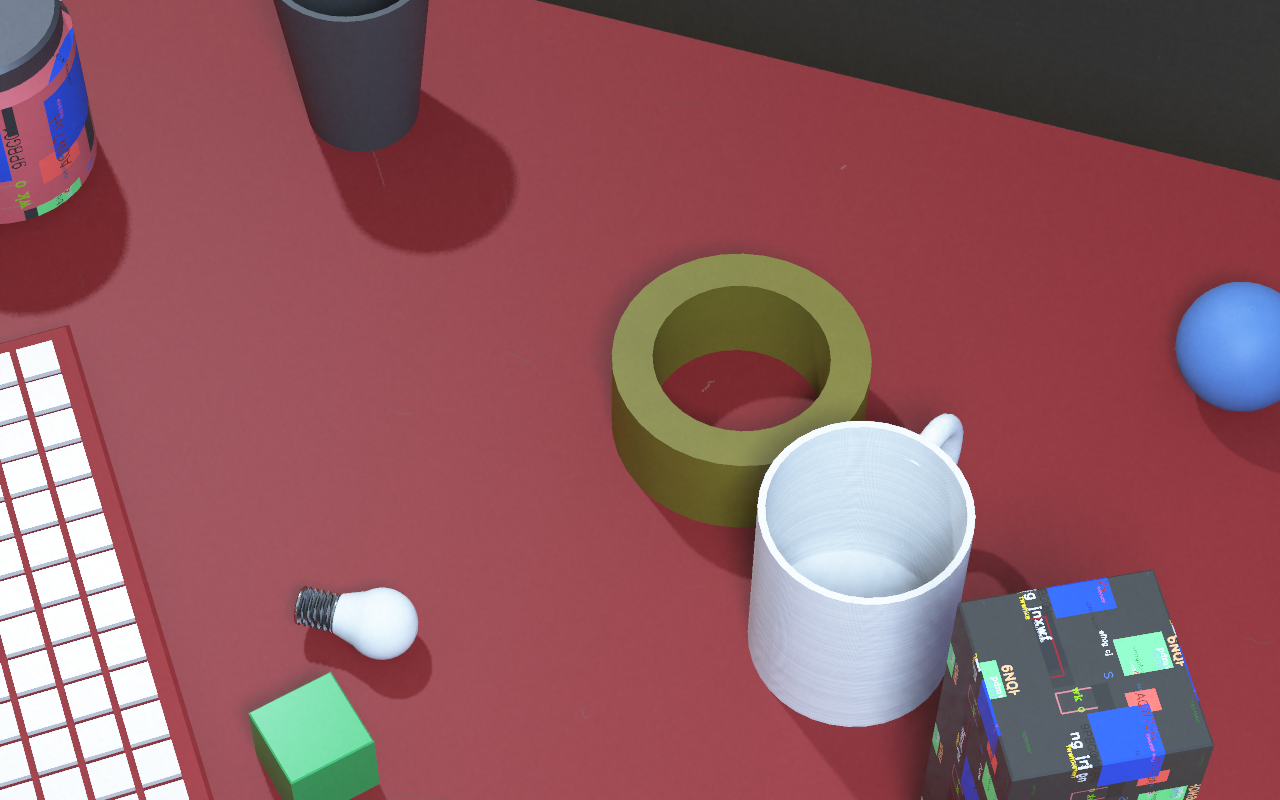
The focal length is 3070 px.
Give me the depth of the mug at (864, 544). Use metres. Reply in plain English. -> The camera is 1.30 metres from the mug at (864, 544).
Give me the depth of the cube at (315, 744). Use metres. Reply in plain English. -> Approximately 1.21 metres.
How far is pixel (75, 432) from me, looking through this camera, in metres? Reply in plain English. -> 1.32 metres from the camera.
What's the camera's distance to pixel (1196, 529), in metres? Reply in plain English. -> It's roughly 1.32 metres from the lens.
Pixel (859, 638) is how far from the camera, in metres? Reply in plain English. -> That's 1.20 metres.
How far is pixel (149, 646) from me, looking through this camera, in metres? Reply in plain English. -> About 1.27 metres.
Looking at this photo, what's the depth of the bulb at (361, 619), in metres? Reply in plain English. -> Its depth is about 1.26 metres.
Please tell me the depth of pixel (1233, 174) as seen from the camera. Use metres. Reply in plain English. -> Looks like 1.43 metres.
